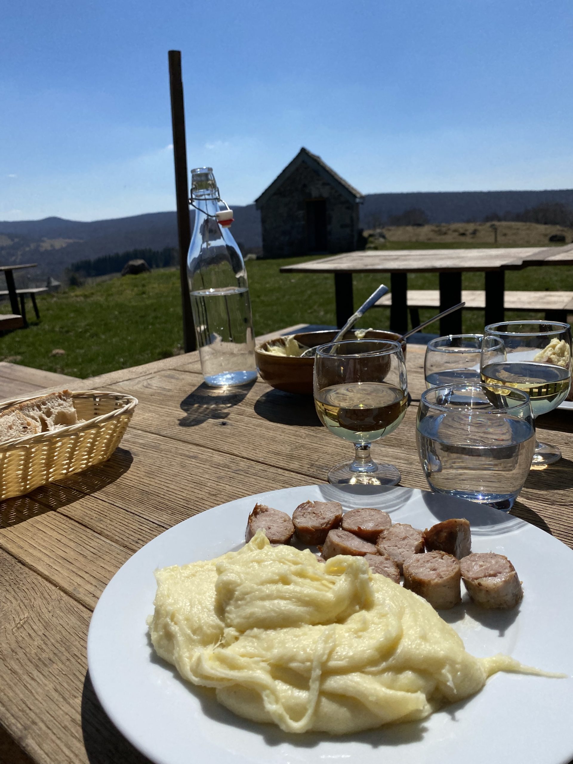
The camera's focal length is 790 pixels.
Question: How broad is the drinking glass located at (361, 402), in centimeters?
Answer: It's about 6.9 centimeters across.

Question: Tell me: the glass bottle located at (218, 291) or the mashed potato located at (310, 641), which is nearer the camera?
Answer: It's the mashed potato.

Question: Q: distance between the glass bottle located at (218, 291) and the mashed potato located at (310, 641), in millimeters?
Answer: Roughly 571 millimeters.

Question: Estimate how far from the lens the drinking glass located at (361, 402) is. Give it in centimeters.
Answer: Estimated at 59.5 centimeters.

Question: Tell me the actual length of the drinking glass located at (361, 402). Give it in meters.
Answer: About 0.109 meters.

